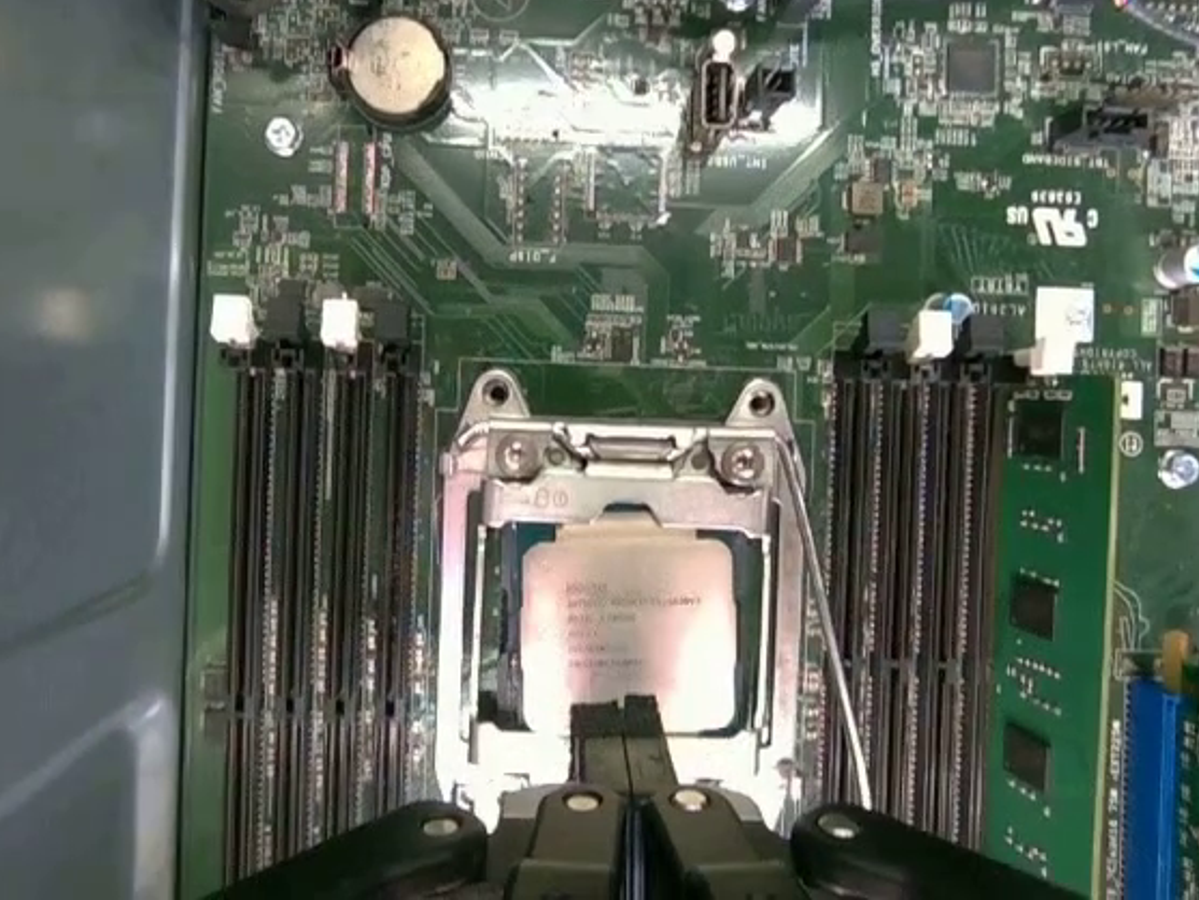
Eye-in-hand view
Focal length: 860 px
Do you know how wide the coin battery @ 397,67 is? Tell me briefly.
I'd put it at 23 mm.
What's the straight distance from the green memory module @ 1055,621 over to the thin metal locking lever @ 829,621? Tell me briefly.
It's about 42 mm.
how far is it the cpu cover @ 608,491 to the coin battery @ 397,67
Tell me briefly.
Roughly 96 mm in a straight line.
